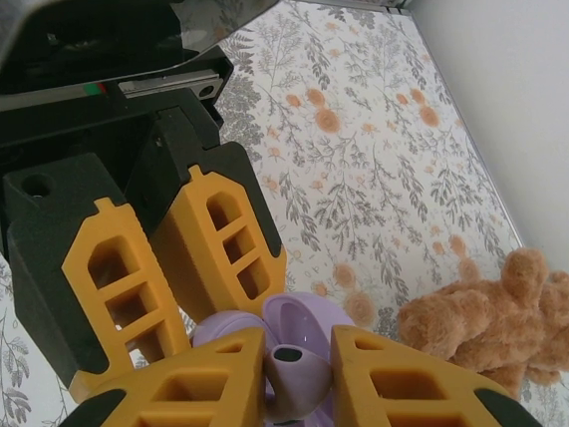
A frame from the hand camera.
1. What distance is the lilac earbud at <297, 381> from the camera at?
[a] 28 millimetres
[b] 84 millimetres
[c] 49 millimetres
b
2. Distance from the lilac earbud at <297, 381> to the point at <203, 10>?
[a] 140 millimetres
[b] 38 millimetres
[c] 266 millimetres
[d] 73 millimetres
d
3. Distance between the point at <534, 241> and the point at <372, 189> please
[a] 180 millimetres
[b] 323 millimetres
b
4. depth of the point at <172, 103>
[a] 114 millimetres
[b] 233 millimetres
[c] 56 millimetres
a
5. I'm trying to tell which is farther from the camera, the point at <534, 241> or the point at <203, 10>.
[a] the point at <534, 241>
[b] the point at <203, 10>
a
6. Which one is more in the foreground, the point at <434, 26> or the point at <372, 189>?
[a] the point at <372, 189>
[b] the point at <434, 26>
a
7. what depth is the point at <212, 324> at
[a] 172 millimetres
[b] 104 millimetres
b
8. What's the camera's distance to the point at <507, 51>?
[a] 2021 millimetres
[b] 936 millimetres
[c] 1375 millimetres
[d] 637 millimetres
d
